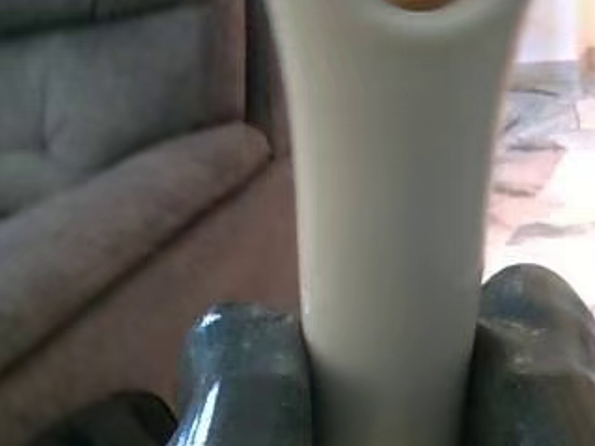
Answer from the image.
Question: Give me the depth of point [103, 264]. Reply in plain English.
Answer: I'd estimate 90.0 cm.

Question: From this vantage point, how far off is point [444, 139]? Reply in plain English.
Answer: I'd say 6.9 cm.

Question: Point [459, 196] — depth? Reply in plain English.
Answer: Roughly 7.4 cm from the viewpoint.

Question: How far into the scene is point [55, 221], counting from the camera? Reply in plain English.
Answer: Point [55, 221] sits about 93.0 cm away.

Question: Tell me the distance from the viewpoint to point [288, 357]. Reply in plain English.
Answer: About 8.4 cm from the camera.

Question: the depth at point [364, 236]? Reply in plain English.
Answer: It's roughly 7.5 cm from the lens.

